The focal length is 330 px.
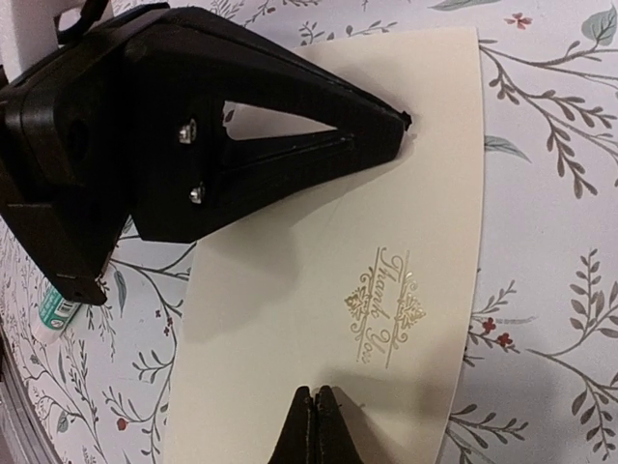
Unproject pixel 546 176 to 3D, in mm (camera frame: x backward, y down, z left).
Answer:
(-83, -17, -73)

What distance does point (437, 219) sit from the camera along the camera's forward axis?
0.314 ft

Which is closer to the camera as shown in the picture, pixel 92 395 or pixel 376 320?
pixel 376 320

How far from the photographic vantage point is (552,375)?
0.069 metres

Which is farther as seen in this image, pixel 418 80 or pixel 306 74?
pixel 418 80

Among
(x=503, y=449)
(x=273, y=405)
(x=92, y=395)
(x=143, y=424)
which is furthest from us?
(x=92, y=395)

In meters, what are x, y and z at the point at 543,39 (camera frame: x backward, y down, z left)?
(-0.091, -0.074, -0.090)

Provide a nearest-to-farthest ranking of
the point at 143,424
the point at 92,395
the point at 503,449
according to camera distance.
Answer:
the point at 503,449 → the point at 143,424 → the point at 92,395

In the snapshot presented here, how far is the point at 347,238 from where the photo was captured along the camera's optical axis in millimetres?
107

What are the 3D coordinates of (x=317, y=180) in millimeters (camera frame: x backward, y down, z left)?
(-104, -16, -2)

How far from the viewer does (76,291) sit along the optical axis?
0.076 metres

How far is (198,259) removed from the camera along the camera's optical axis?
0.136 meters

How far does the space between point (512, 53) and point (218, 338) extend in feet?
0.518

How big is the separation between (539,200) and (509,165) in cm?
1.5

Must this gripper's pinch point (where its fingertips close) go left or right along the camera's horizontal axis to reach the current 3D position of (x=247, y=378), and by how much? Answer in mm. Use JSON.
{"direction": "left", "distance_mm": 24}

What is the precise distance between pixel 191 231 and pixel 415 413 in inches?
3.49

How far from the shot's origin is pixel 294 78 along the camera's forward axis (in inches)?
3.03

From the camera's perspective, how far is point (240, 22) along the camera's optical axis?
0.575 feet

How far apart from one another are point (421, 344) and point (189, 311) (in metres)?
0.094

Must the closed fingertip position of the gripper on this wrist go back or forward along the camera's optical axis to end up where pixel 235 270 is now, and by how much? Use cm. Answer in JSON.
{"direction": "forward", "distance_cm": 3.1}

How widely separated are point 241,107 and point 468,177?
0.109m

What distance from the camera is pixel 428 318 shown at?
0.294ft

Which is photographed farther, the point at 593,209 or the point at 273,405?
the point at 273,405

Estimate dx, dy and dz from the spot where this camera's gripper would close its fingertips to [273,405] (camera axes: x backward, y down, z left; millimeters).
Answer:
(-10, 8, 14)

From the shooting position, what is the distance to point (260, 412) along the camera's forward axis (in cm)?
10.4

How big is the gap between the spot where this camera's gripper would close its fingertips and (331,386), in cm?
0.7

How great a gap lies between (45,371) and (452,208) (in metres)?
0.304
